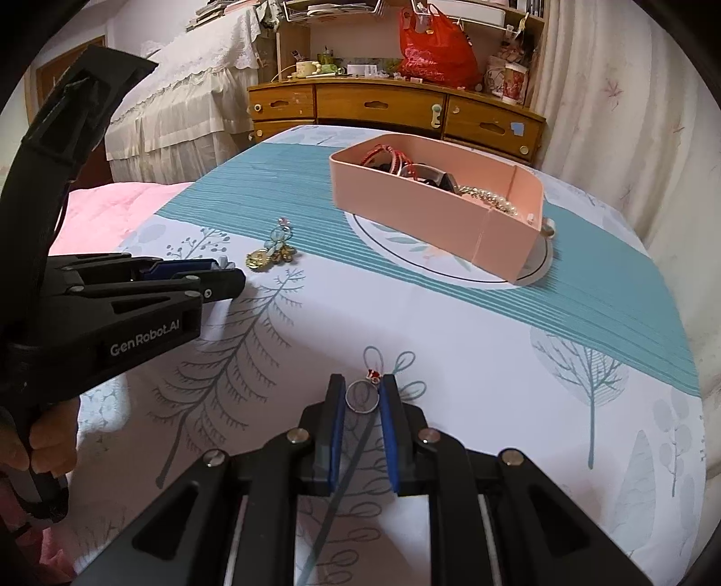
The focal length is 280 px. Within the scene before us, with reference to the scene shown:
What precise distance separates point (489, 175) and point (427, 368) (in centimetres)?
22.6

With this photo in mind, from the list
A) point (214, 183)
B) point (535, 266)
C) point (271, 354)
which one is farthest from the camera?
point (214, 183)

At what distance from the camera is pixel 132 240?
0.221 metres

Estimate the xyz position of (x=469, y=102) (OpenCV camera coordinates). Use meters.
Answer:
(0.359, -0.692, 0.670)

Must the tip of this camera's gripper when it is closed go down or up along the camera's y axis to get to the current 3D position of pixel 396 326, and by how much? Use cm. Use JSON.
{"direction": "up", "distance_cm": 2.8}

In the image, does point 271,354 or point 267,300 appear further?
point 267,300

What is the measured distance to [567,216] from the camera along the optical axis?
0.261 m

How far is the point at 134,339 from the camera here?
6.7cm

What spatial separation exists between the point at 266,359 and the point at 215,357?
0.107 ft

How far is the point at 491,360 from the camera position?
14.2cm

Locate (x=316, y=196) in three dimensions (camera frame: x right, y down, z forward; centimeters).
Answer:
(-4.4, -11.0, 25.0)

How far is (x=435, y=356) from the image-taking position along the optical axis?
144mm

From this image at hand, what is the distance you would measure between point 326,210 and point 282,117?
1.042 m

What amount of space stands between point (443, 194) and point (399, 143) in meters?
0.149

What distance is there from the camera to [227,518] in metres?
0.048

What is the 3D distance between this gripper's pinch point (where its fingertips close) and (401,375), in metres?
0.021

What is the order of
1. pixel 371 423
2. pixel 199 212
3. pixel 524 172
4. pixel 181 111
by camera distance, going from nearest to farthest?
pixel 371 423
pixel 524 172
pixel 199 212
pixel 181 111

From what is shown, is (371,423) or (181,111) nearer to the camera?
(371,423)

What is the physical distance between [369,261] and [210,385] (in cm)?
13.0

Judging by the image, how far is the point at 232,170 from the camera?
1.027 feet

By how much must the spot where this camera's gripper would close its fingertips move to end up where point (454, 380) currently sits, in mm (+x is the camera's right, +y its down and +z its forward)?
(47, 0, 5)

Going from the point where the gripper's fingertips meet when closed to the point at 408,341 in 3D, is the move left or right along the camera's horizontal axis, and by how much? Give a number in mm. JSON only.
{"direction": "right", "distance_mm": 25}

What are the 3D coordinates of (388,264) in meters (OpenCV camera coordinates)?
(0.019, -0.032, 0.188)

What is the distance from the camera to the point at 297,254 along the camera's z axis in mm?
195

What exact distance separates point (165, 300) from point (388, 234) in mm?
167

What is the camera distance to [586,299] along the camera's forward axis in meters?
0.173

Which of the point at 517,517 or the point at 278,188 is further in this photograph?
the point at 278,188
